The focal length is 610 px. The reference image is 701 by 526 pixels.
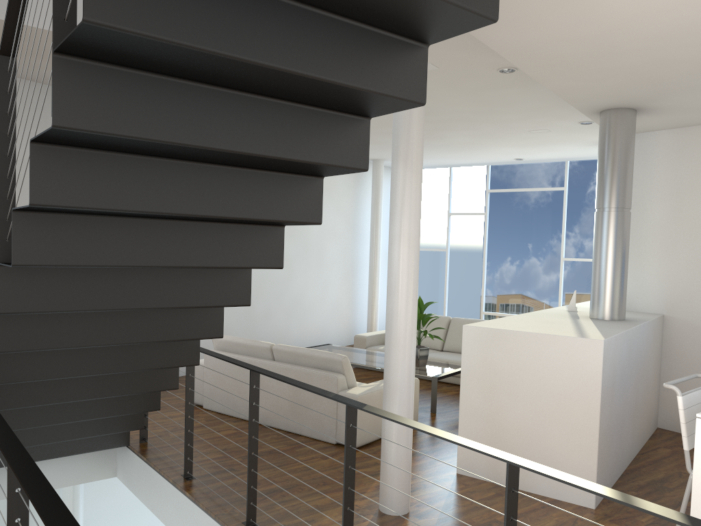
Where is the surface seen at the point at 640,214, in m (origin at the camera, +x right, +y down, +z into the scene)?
(2.20, -0.49, 4.61)

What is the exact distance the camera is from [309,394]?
398 centimetres

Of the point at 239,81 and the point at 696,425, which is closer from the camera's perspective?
the point at 239,81

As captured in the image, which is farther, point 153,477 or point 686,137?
point 686,137

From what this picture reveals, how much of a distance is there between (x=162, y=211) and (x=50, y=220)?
1.15 ft

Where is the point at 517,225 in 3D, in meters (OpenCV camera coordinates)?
(2.13, -0.68, 7.77)

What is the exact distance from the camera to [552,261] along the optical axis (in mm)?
7519

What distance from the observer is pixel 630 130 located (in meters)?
3.86

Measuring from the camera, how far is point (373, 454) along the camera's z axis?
371 cm

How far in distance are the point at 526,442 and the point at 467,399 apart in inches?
15.2

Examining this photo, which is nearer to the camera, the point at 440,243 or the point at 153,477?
the point at 153,477

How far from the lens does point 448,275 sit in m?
8.35

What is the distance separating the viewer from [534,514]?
2.92m

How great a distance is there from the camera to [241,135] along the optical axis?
1.64 metres

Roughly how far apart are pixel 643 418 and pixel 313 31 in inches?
140

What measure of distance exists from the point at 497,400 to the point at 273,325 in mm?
3806

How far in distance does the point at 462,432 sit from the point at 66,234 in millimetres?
2384

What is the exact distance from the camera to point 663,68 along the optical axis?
9.93 ft

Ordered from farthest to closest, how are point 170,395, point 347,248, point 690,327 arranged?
point 347,248 > point 170,395 > point 690,327

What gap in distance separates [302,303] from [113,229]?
17.0 feet

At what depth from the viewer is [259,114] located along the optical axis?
1673 mm

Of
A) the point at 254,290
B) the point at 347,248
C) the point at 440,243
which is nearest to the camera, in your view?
the point at 254,290

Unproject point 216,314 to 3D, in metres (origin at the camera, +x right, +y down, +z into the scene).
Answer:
(-0.60, 0.16, 2.70)
